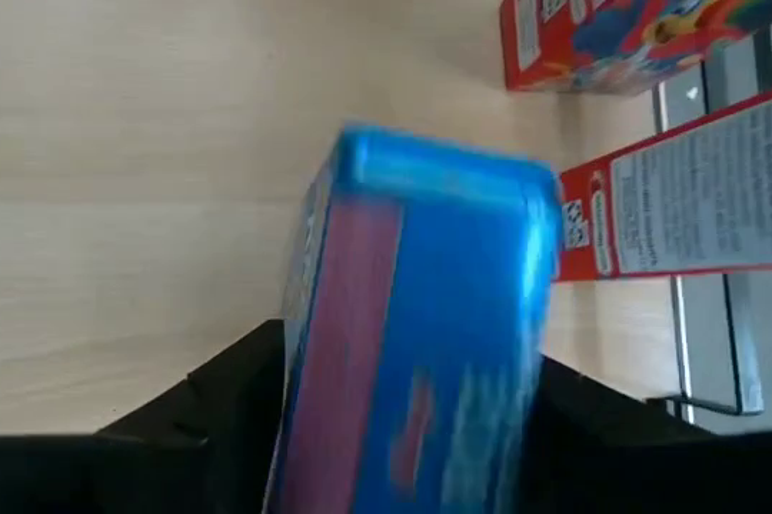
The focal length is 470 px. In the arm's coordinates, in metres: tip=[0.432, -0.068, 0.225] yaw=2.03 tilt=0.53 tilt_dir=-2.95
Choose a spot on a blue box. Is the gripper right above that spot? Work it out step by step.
Blue box: pixel (422, 314)
Going straight down, the gripper lands at: (376, 336)
Error right in the picture ≈ -0.005 m, after correcting for the viewing angle (in raw pixels, the point is right of the landing spot)
Error up in the picture ≈ 0.004 m
Picture right, in the arm's axes = (cos(yaw), sin(yaw)) = (cos(2.03), sin(2.03)) = (-0.443, 0.896)
Picture up, in the arm's axes = (-sin(yaw), cos(yaw)) = (-0.896, -0.443)
Move = error right · picture right + error up · picture up = -0.005 · (-0.443, 0.896) + 0.004 · (-0.896, -0.443) = (-0.001, -0.006) m
Target = tip + move = (0.432, -0.068) + (-0.001, -0.006) = (0.431, -0.074) m
Length of the move = √((-0.001)² + (-0.006)²) = 0.006 m
Lined up (within 0.02 m)? 0.006 < 0.02, so yes
